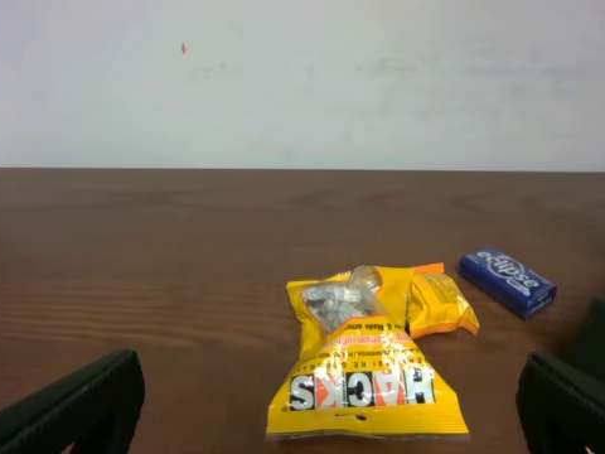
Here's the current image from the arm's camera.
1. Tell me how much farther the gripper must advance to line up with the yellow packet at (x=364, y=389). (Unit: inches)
4.2
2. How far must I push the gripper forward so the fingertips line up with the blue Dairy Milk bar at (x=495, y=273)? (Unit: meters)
0.234
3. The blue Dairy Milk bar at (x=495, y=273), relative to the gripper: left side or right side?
right
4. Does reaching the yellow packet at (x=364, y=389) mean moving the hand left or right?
right
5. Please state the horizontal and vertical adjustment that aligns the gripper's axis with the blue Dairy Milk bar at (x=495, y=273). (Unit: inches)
5.8 right, 4.8 down
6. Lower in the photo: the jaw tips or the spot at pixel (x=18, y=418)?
the spot at pixel (x=18, y=418)
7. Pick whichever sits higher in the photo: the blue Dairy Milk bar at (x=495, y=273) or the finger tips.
the blue Dairy Milk bar at (x=495, y=273)
